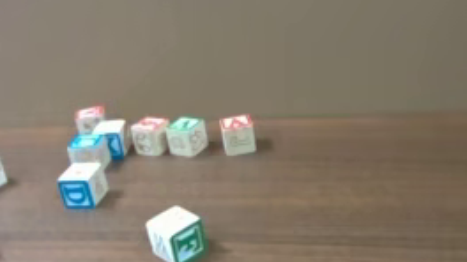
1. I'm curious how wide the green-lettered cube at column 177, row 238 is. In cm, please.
About 4.2 cm.
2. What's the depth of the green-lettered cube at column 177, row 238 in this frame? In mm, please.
About 413 mm.
